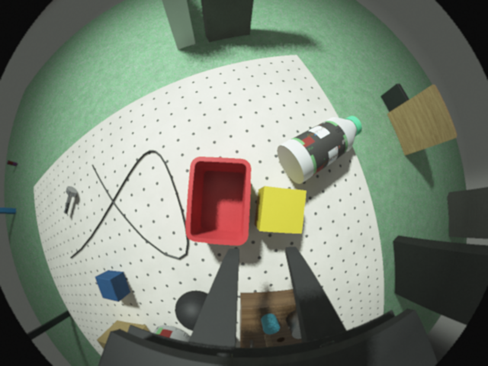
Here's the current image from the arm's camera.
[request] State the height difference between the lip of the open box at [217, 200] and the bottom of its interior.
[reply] roughly 0.049 m
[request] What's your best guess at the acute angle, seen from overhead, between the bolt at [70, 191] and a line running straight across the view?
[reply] roughly 60°
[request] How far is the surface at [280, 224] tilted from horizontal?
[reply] roughly 0°
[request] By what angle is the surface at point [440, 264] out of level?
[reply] roughly 90°
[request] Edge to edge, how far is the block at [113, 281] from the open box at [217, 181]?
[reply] roughly 0.151 m
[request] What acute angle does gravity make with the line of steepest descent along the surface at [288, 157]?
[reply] roughly 0°
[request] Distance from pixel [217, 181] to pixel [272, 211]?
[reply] roughly 0.079 m
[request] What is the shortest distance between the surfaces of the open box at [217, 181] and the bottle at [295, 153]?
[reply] roughly 0.045 m
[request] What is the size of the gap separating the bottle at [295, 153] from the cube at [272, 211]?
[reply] roughly 0.010 m
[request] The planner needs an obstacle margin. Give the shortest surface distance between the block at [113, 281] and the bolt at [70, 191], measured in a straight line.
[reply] roughly 0.131 m
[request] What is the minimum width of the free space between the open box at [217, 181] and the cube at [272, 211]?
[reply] roughly 0.012 m
